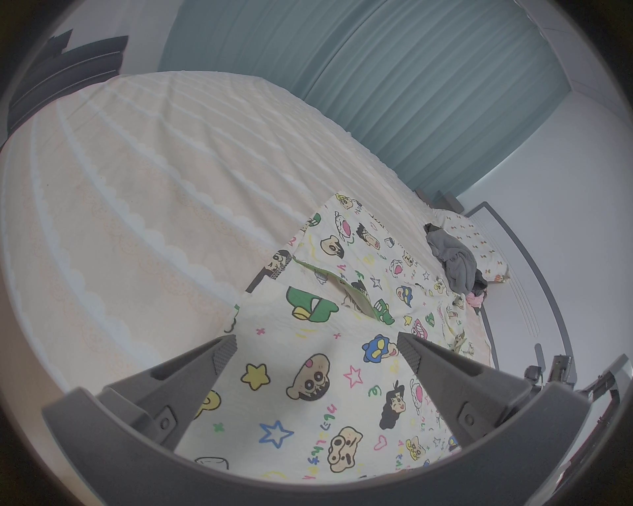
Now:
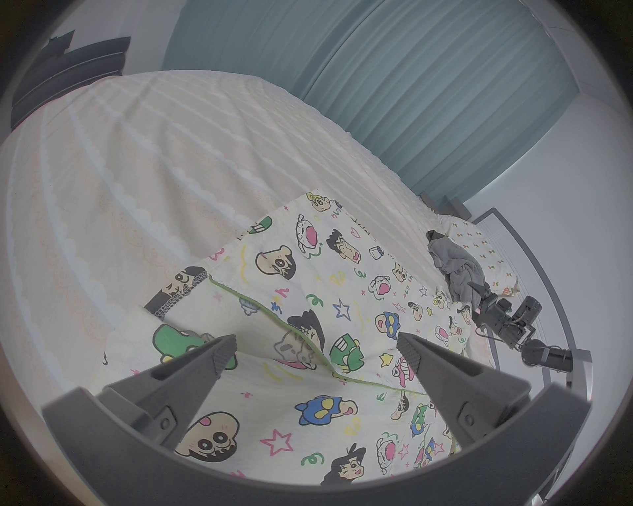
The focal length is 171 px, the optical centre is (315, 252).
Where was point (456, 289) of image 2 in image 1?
[452, 274]
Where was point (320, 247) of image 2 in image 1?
[353, 237]
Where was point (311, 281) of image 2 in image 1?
[354, 260]
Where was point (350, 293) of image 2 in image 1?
[379, 270]
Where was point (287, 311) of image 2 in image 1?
[349, 278]
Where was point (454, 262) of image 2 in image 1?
[450, 251]
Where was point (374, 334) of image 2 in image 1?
[397, 301]
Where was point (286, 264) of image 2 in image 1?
[337, 248]
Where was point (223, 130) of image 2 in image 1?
[257, 136]
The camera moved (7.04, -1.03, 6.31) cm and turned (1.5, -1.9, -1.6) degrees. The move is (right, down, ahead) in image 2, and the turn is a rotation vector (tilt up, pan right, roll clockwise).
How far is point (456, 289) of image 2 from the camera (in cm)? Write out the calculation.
Same point in image 1: (452, 274)
Lens distortion: too large to triangulate
Estimated depth ≈ 46.4 cm
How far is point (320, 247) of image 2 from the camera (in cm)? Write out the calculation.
Same point in image 1: (353, 237)
Lens distortion: small
With the camera's turn undone = (353, 237) rotated by (-1.5, 1.9, 1.6) degrees = (359, 243)
Shift in x = 359 − 320 = 39 px
Pixels from centre = 359 − 315 = 44 px
Depth = (focal length × move right − pixels from centre × move ahead) ÷ shift = (171 × 7.04 − 44 × 6.31) ÷ 39 = (1203.84 − 277.64) ÷ 39 = 926.2 ÷ 39 = 23.7 cm
